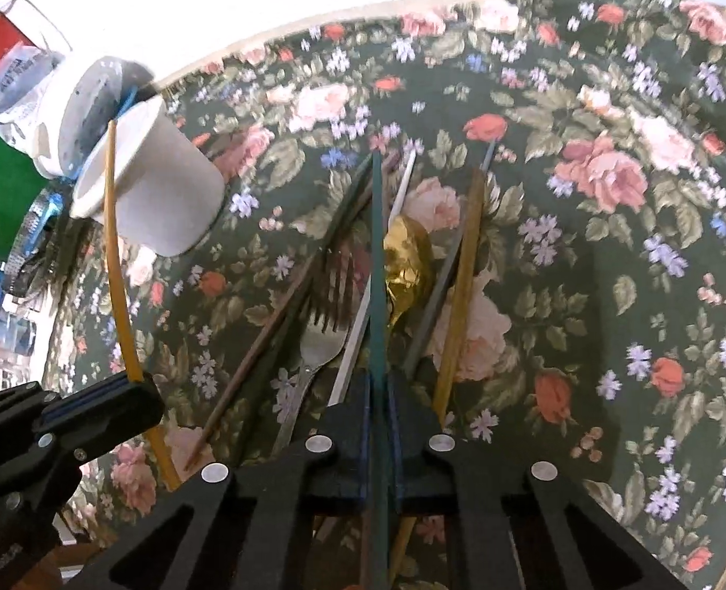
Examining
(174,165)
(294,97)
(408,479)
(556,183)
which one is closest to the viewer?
(408,479)

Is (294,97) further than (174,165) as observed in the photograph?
Yes

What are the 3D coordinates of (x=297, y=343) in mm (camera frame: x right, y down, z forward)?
(-35, 25, 171)

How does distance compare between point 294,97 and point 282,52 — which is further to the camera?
point 282,52

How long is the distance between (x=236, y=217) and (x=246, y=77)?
21.2cm

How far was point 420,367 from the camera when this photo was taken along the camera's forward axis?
146mm

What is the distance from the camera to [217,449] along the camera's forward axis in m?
0.17

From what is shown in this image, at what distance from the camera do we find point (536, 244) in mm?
141

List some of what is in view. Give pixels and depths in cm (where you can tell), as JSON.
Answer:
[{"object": "floral cloth", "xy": [622, 319], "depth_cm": 11.4}, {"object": "gold spoon", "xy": [408, 271], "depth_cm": 15.2}, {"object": "green chopstick", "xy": [377, 265], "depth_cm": 14.1}, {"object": "white stick", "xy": [400, 191], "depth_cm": 17.9}, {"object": "white tub", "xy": [78, 105]}, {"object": "cup", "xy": [152, 180], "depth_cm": 16.6}]

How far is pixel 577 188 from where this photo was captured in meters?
0.14

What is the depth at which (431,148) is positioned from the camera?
184 millimetres

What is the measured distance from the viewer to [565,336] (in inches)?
4.77

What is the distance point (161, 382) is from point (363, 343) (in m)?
0.15

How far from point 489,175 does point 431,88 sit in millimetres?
95

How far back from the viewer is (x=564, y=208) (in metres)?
0.14

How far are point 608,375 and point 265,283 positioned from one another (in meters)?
0.19

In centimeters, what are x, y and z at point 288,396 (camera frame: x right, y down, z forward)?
(-3.9, 5.3, 16.3)

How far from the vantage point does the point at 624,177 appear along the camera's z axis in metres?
0.14
